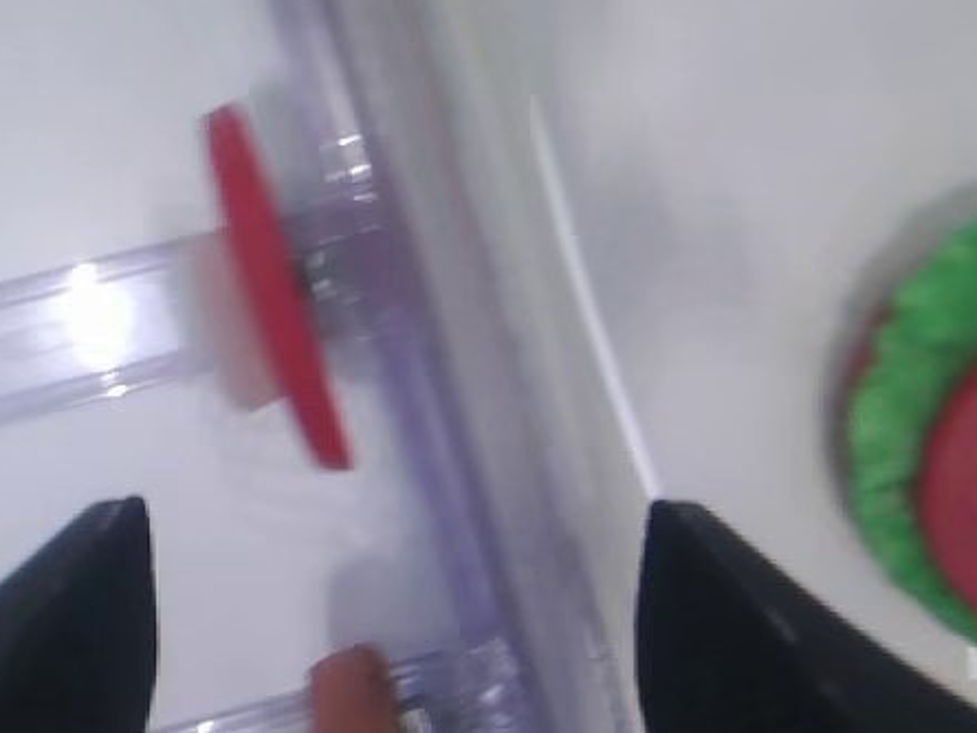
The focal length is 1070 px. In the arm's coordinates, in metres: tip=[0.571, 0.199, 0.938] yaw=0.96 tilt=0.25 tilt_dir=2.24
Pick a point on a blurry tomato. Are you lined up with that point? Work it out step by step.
Blurry tomato: at (278, 289)
Where the gripper would land: (346, 319)
Gap right in the image ≈ -0.015 m
Gap up in the image ≈ 0.019 m
Image right, in the arm's axes = (cos(yaw), sin(yaw)) = (cos(0.96), sin(0.96)) = (0.574, 0.819)
Image up, in the arm's axes = (-sin(yaw), cos(yaw)) = (-0.819, 0.574)
Move = gap right · image right + gap up · image up = -0.015 · (0.574, 0.819) + 0.019 · (-0.819, 0.574) = (-0.024, -0.001) m
New position = tip + move = (0.571, 0.199) + (-0.024, -0.001) = (0.547, 0.198) m
Length of the move = √((-0.024)² + (-0.001)²) = 0.024 m
Lined up (within 0.02 m)? 0.024 ≥ 0.02, so no
